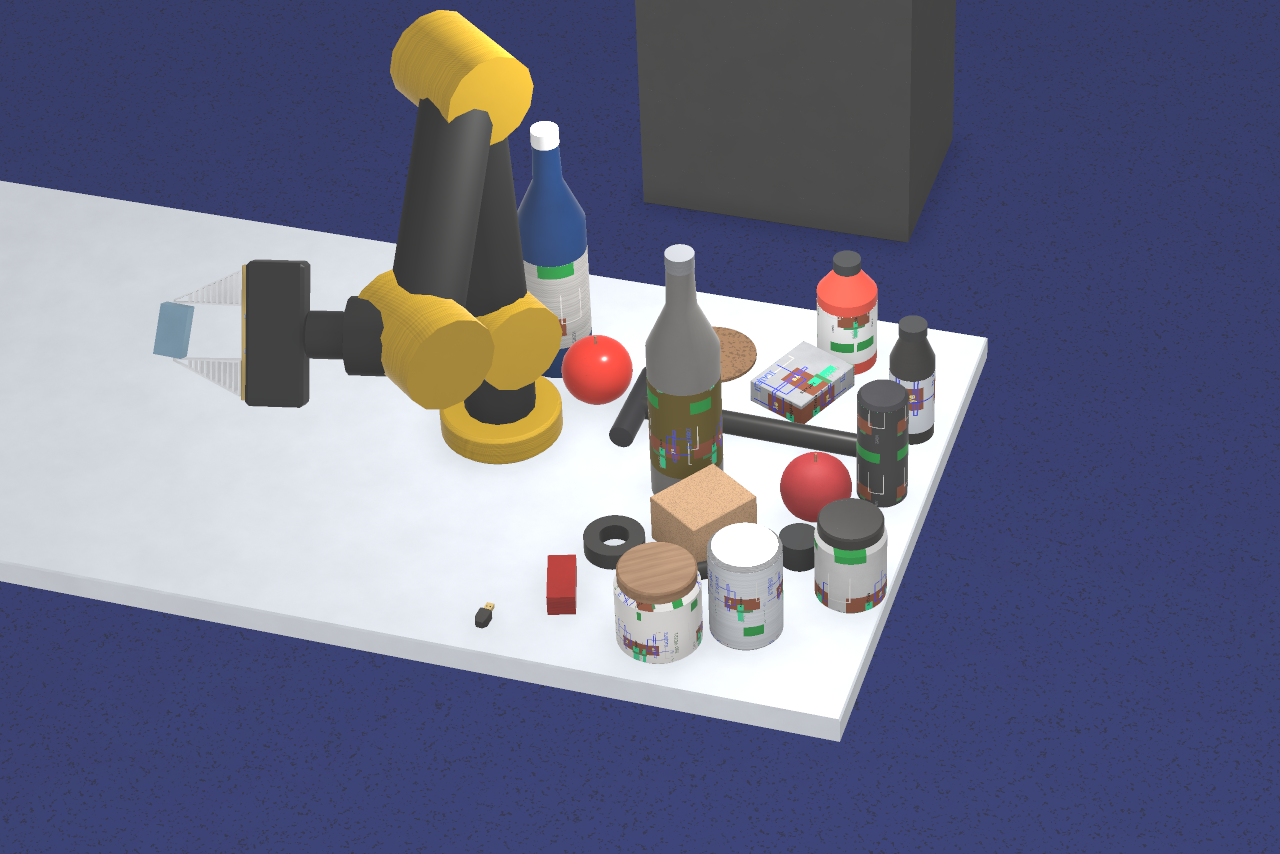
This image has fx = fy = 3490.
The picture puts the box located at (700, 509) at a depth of 11.6 ft.
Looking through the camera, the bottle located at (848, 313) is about 12.3 ft away.
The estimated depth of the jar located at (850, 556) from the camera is 11.3 ft.
